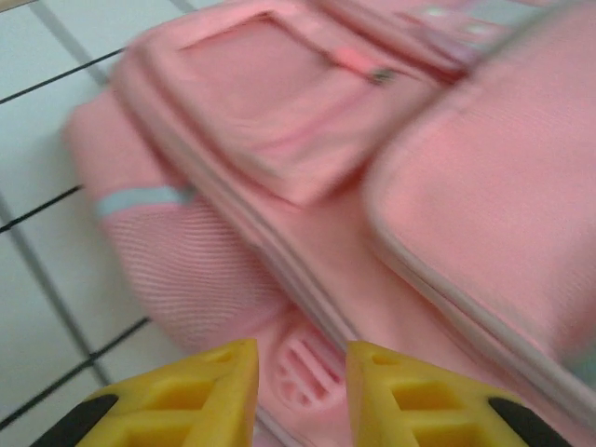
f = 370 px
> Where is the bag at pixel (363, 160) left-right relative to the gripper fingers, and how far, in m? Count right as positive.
+0.030
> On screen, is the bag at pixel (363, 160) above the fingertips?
yes
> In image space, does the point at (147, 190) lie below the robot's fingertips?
no
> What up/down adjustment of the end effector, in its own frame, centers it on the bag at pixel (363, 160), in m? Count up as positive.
+0.022
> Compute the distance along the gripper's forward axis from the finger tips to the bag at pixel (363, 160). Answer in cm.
10.1
